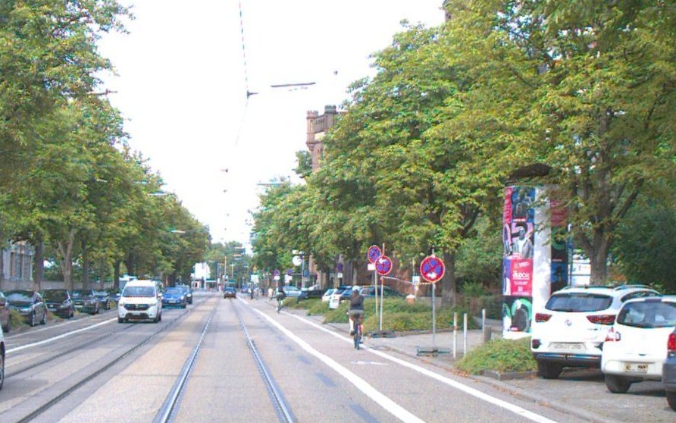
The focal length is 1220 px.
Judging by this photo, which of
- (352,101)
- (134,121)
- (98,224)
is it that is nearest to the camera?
(352,101)

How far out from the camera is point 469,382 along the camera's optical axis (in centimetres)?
2137

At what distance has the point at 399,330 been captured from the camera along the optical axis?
42505 mm

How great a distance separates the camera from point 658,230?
33960 mm

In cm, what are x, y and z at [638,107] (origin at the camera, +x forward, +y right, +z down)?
(2442, 579, -191)

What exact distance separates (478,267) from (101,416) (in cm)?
4975

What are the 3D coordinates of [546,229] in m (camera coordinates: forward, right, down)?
(29.69, 4.93, 0.41)

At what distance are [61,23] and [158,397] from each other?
21420 mm

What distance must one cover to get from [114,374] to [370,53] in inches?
1118

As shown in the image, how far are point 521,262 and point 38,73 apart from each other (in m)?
14.3

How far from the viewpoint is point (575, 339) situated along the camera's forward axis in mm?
21676

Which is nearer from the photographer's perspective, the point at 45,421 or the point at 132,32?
the point at 45,421

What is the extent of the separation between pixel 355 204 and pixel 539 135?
4599cm

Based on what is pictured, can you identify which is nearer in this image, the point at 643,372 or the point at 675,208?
the point at 643,372

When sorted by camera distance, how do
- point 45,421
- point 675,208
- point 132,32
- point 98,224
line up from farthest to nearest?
point 98,224
point 132,32
point 675,208
point 45,421

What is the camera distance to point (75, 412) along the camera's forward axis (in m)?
14.6

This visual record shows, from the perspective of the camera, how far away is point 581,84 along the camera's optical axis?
84.9 feet

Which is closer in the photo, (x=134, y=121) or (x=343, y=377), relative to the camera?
(x=343, y=377)

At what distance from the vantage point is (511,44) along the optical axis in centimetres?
2517

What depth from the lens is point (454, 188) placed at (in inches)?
1665

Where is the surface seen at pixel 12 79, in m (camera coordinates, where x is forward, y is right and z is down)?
(34.53, -9.27, -3.61)

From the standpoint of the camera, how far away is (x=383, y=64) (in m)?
45.0

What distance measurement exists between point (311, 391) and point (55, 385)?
13.1 feet
